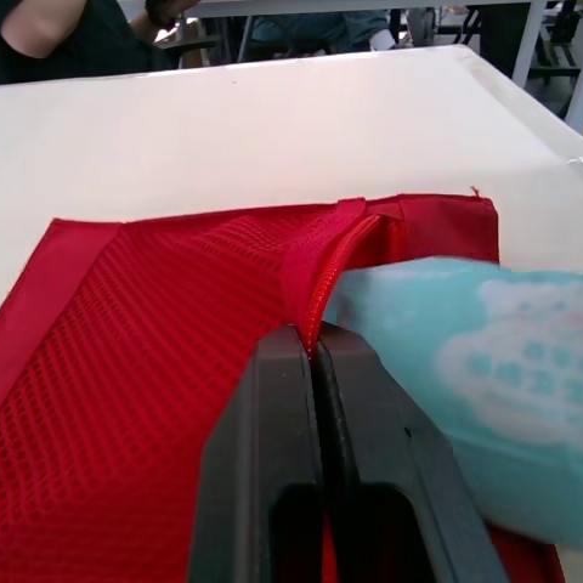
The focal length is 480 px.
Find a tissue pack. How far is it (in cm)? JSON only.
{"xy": [503, 378], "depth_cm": 8.6}
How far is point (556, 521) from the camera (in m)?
0.083
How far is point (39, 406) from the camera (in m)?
0.149
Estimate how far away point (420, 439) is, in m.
0.063
